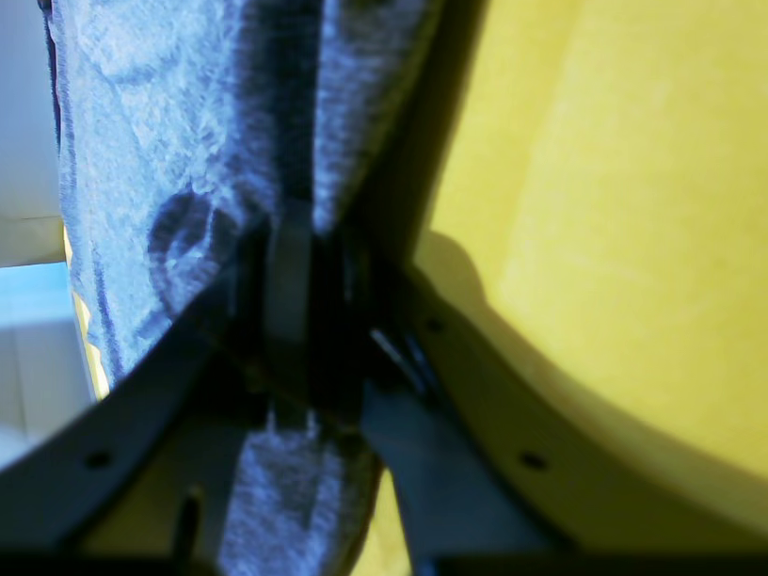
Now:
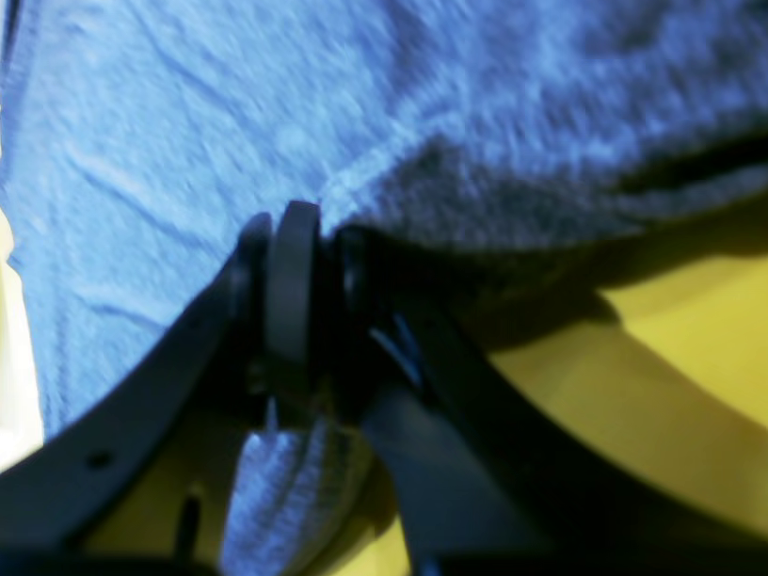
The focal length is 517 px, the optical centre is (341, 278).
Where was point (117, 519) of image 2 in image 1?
on the gripper
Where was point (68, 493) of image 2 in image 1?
on the gripper
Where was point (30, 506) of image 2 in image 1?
on the gripper
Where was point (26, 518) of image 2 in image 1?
on the gripper
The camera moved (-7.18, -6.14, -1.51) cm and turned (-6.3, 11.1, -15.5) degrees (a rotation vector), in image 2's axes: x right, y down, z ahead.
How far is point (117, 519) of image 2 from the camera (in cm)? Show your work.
In image 1: it moves with the camera, so can't triangulate
Depth by eye ≈ 5.3 cm
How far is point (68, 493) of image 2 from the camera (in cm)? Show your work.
In image 1: it moves with the camera, so can't triangulate
Depth by eye ≈ 5.3 cm
